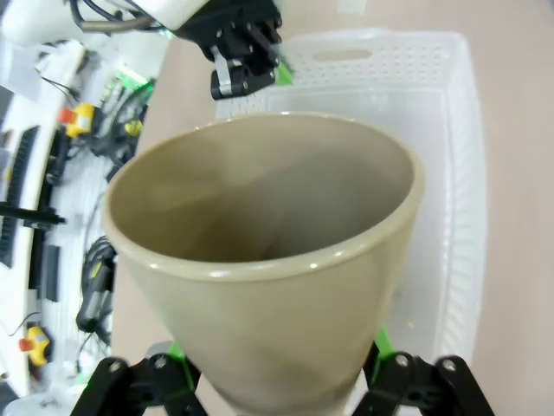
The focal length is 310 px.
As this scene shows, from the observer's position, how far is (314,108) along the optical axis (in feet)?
1.03

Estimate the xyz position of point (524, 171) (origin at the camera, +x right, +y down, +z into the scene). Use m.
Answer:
(0.232, -0.046, 0.232)

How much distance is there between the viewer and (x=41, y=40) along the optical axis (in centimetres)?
38.0

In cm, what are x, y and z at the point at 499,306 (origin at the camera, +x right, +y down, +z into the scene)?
(19.5, 7.7, 22.4)

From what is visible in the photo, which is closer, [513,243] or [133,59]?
[513,243]

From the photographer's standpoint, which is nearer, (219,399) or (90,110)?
(219,399)

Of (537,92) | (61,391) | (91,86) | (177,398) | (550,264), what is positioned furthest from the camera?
(91,86)

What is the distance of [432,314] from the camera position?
247mm

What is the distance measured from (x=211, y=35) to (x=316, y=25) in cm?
23.4

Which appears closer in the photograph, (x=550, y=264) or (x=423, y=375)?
(x=423, y=375)

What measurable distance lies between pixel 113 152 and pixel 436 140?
59.2 cm

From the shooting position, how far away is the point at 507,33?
0.25 m

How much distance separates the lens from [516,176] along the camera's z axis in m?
0.23

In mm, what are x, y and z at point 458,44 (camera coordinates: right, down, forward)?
(139, -135, 189)

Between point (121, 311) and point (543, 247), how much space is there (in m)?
0.49

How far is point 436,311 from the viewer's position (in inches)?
9.69

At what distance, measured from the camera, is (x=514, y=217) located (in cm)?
23.1

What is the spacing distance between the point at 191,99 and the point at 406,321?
0.37m

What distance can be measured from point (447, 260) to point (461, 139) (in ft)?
0.36

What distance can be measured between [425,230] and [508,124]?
0.14 m

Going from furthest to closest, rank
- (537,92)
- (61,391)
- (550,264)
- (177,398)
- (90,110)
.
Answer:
(90,110), (61,391), (537,92), (550,264), (177,398)

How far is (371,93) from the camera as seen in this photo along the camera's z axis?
0.954ft

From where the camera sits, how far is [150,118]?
415 millimetres
